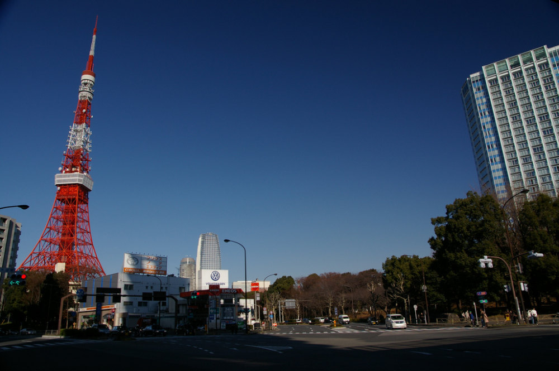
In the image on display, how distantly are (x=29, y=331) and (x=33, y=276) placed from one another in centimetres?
1260

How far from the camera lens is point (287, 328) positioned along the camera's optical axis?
6009 cm

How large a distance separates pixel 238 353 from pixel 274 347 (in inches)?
139

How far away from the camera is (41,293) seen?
212ft

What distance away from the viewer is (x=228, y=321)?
65375 millimetres

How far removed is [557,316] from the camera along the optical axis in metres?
32.5

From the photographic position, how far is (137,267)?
78.9 meters

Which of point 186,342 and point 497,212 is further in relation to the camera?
point 497,212

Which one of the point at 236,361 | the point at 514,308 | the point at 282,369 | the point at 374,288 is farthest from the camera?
the point at 374,288

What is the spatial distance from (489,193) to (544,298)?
23.3 m

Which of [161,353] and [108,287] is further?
[108,287]

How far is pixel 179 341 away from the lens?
32156mm

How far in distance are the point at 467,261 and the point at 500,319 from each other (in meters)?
7.93

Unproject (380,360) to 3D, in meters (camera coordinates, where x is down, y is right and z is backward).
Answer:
(6.33, 3.64, -12.98)

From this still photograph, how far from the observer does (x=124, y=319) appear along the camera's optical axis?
68250 mm

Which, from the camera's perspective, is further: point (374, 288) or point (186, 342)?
point (374, 288)

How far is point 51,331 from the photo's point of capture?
177ft

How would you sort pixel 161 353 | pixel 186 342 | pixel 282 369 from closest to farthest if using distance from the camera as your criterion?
pixel 282 369 → pixel 161 353 → pixel 186 342

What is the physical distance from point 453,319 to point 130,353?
132 ft

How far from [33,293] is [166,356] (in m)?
62.9

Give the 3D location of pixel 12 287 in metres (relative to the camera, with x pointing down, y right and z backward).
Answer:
(19.23, -50.29, -67.62)

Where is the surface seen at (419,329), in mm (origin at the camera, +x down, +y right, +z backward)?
(14226, 13759, -35344)

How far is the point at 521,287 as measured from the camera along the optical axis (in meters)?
30.1
